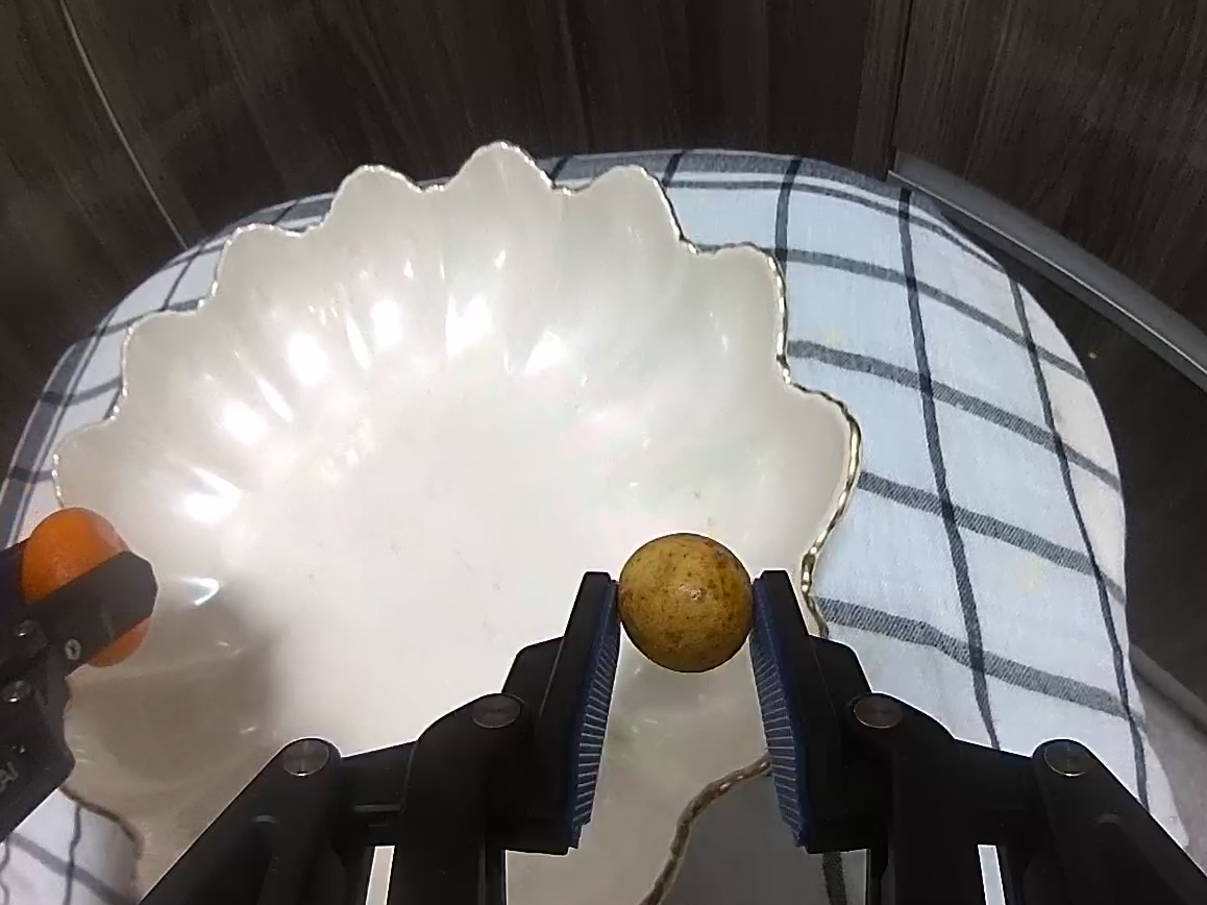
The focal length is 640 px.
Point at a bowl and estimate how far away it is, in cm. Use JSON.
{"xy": [427, 407], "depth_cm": 24.4}
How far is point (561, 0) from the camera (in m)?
0.563
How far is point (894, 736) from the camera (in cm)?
7.2
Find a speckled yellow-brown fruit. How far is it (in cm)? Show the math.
Position in the image: (683, 590)
Opposite edges: (684, 533), (684, 671)
Span in the image = 671 - 533 = 138 px
Physical span ≈ 2.6 cm
Distance from the camera = focal length × physical span / span in the image = 640 × 2.6 / 138 = 12.1 cm
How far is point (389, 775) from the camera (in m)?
0.069
